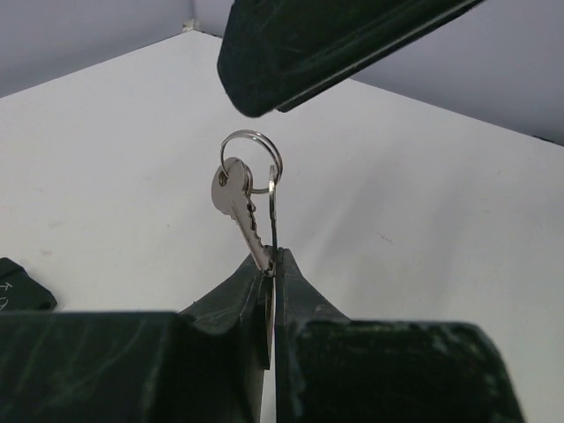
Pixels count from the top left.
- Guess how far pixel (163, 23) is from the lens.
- The estimated depth of pixel (163, 23) from the camera is 25.6 inches.
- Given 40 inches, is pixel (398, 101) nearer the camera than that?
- Yep.
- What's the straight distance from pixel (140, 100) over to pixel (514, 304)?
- The Euclidean distance from pixel (140, 100) to pixel (514, 304) measures 18.5 inches.
